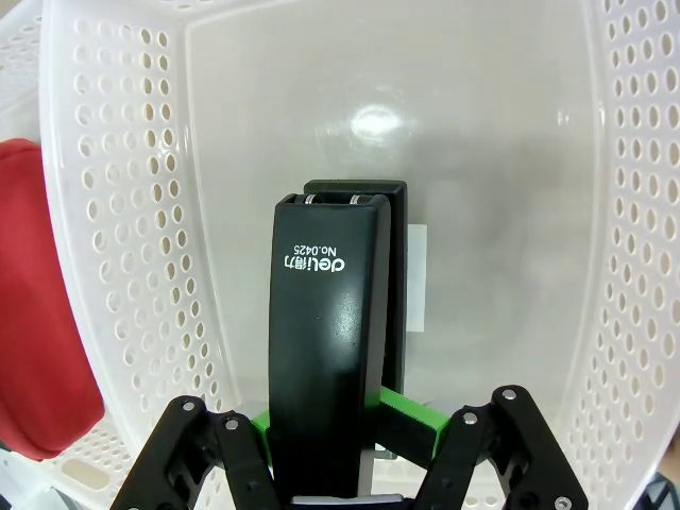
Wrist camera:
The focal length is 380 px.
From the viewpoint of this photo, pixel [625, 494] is 4.0 in away.
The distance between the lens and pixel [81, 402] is 8.5 in.
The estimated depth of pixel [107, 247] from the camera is 5.0 in.
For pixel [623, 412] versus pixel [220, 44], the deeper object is pixel [220, 44].
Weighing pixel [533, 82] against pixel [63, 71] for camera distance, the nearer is pixel [63, 71].
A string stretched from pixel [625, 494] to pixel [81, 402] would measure 12.5 in.
